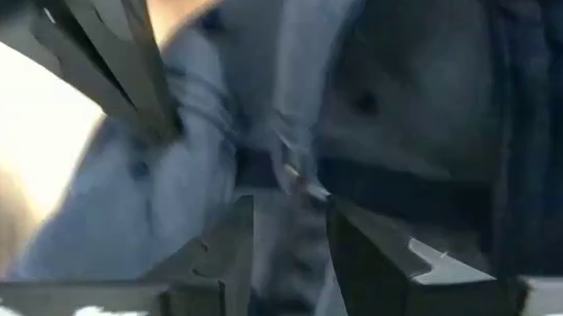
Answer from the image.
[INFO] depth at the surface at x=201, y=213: 114 mm
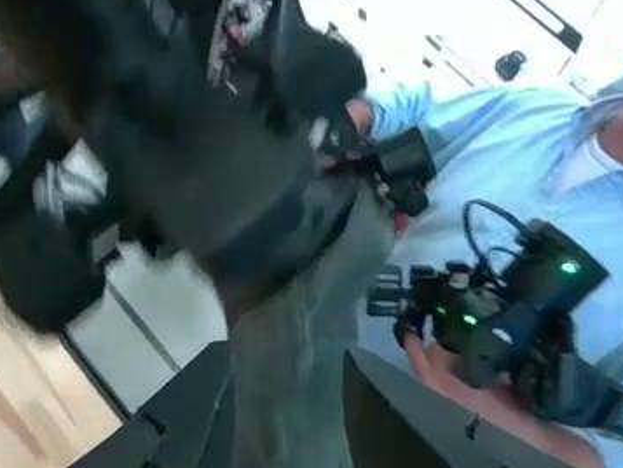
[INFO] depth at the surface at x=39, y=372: 448 mm
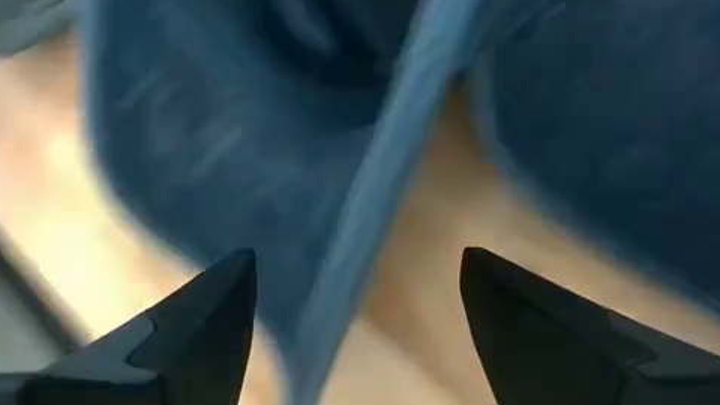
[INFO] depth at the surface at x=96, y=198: 200 mm
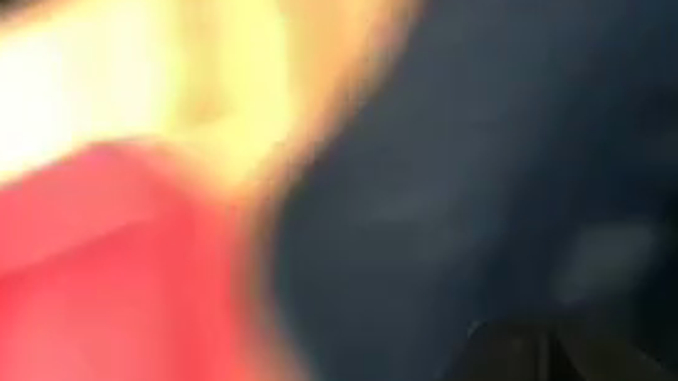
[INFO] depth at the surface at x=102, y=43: 538 mm
